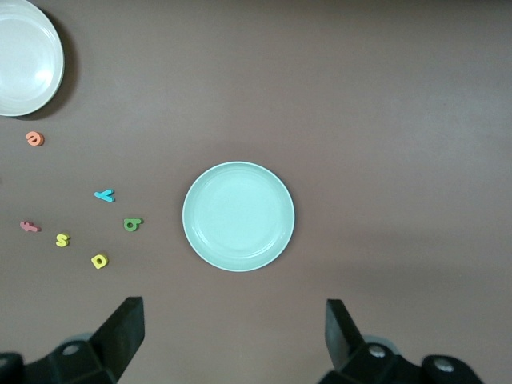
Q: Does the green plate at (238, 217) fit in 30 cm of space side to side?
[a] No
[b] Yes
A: b
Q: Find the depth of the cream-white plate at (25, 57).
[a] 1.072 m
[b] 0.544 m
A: b
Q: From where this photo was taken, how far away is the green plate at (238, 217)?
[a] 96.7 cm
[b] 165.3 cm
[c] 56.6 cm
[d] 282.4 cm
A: c
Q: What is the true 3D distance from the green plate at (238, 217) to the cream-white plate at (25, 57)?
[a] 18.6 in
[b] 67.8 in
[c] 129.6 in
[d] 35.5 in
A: a
